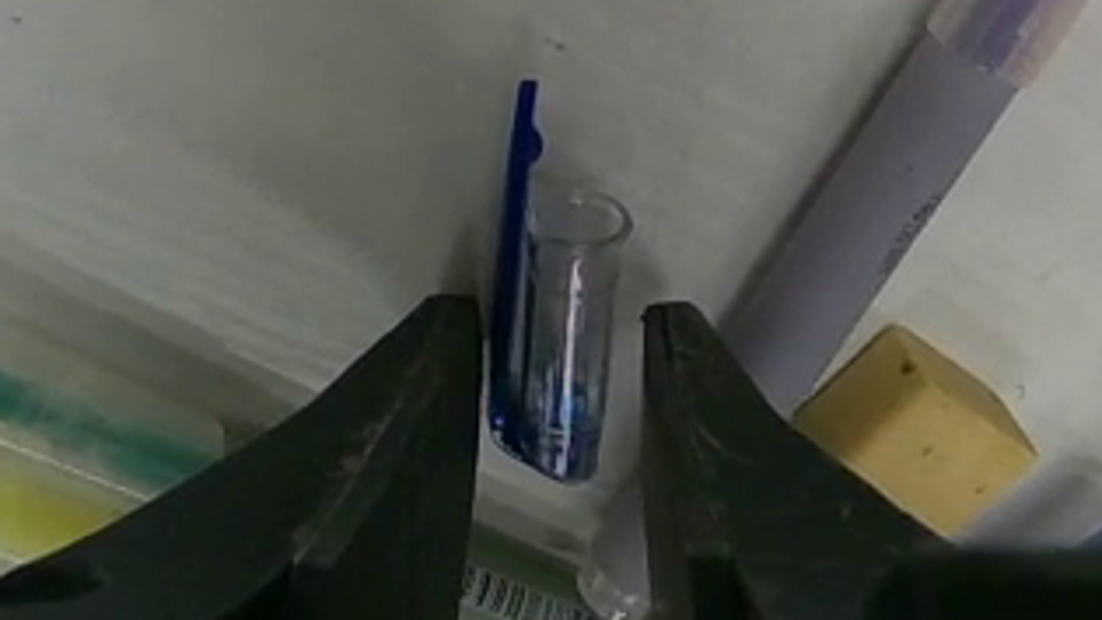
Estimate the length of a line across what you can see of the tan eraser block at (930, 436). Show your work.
Physical size ≈ 2.5 cm
Endpoints: (842, 369), (1003, 492)
Apparent size = √((1003 − 842)² + (492 − 369)²) = 203 px
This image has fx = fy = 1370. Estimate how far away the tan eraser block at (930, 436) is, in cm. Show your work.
Depth = focal length × physical size ÷ apparent size = 1370 × 2.5 ÷ 203 = 16.9 cm
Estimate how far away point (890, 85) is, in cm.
14.3
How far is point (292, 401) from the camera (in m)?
0.148
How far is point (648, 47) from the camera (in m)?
0.135
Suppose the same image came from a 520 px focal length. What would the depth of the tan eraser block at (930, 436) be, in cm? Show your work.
Depth = focal length × physical size ÷ apparent size = 520 × 2.5 ÷ 203 = 6.4 cm
